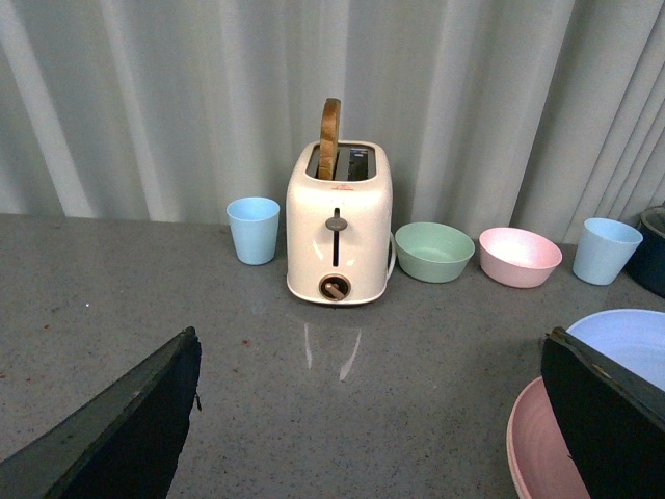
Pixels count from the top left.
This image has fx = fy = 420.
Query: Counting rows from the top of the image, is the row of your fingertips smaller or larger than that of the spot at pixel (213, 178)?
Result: larger
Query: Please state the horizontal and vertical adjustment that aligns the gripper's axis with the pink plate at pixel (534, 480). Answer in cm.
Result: right by 16 cm, then down by 26 cm
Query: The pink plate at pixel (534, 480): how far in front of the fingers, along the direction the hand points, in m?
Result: 0.12 m
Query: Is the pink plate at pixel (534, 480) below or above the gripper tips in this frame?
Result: below
